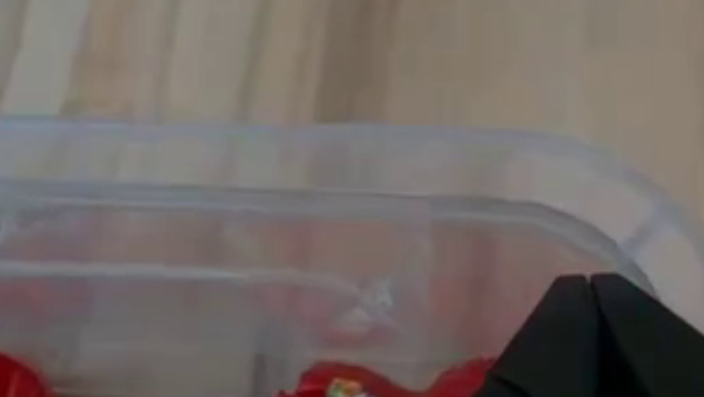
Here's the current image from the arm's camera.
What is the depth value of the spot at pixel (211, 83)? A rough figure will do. ~29 centimeters.
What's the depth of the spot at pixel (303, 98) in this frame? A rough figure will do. ~28 centimeters.
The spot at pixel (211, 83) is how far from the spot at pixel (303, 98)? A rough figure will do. ~3 centimeters.
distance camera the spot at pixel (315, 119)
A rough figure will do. ~27 centimeters.
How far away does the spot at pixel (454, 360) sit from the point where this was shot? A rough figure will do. ~24 centimeters.
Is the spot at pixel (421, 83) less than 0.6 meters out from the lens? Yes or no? Yes.
